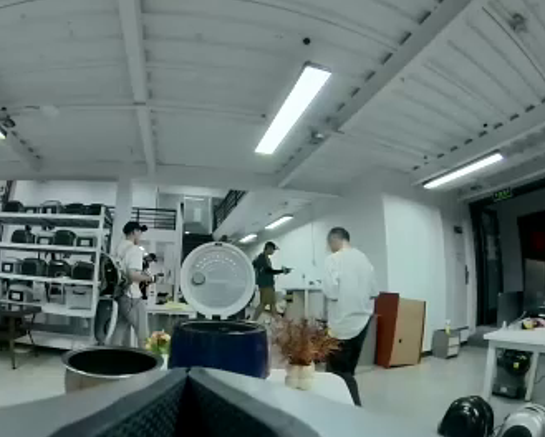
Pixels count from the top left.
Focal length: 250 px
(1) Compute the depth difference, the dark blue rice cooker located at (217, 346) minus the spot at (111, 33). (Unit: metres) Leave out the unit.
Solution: -0.90
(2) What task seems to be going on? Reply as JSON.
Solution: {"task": "working with a rice cooker, probably placing its inner pot inside"}
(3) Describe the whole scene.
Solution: This is a bright indoor workspace with a white ceiling, strip lights and shelves of dark items on the left. Three people stand in the room, beyond a foreground with a blue cooker whose lid is up, a metallic pot and dried flowers. A desk and some dark equipment are on the right.
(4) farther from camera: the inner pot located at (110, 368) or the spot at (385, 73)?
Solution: spot at (385, 73)
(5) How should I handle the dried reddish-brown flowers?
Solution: Move them gently by their vase, since the dry stems look brittle.
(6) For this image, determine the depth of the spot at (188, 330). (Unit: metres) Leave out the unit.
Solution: 0.56
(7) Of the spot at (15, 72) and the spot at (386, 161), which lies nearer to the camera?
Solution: spot at (15, 72)
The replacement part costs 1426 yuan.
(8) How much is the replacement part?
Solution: The replacement part costs 1426 yuan.
